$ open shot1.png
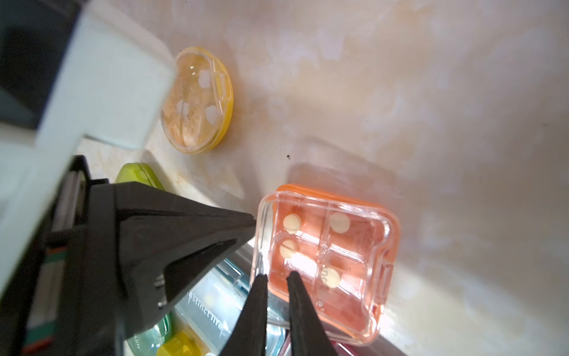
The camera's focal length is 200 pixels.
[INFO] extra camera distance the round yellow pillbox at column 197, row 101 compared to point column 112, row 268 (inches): 3
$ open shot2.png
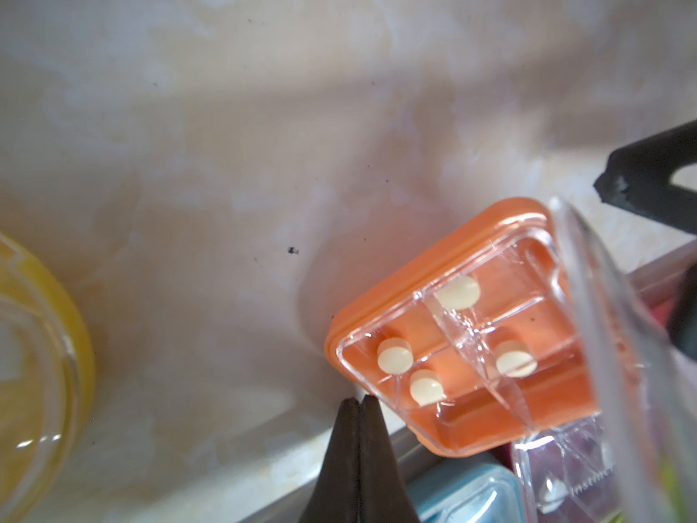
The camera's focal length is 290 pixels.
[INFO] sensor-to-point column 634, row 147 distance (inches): 3
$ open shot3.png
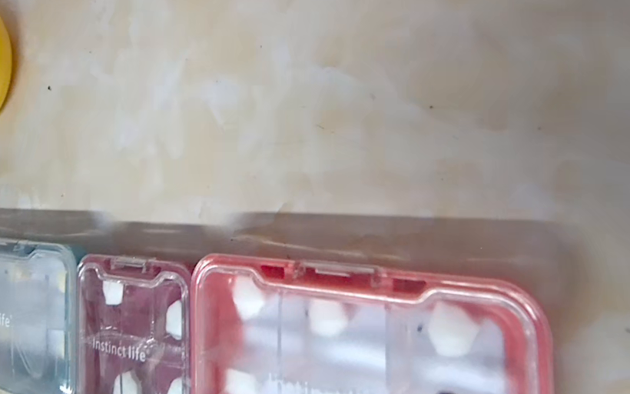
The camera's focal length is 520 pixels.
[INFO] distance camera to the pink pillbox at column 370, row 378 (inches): 7
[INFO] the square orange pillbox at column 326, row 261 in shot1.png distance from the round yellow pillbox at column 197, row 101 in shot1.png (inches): 6
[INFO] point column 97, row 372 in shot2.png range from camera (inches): 3
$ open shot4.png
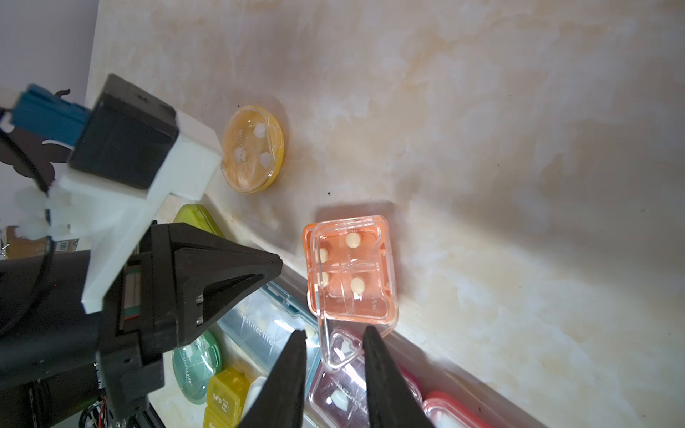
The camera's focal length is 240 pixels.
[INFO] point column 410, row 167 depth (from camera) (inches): 7
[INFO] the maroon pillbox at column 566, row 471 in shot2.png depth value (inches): 5
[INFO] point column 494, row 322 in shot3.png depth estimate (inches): 6
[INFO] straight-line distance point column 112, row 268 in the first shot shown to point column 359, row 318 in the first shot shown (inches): 5
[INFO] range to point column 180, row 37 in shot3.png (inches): 9
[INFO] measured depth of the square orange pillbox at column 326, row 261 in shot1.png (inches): 5
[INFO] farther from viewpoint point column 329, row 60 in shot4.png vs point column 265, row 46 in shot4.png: point column 265, row 46 in shot4.png
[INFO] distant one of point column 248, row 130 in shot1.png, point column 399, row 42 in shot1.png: point column 248, row 130 in shot1.png
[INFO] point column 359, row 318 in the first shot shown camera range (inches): 4
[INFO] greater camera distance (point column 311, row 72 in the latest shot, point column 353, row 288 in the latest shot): point column 311, row 72 in the latest shot
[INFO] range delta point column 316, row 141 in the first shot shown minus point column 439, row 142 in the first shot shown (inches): 1
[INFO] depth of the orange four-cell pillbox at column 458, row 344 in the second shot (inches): 3
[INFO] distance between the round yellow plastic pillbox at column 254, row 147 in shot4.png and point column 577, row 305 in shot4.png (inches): 10
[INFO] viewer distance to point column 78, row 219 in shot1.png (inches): 4
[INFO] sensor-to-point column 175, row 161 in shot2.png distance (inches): 3
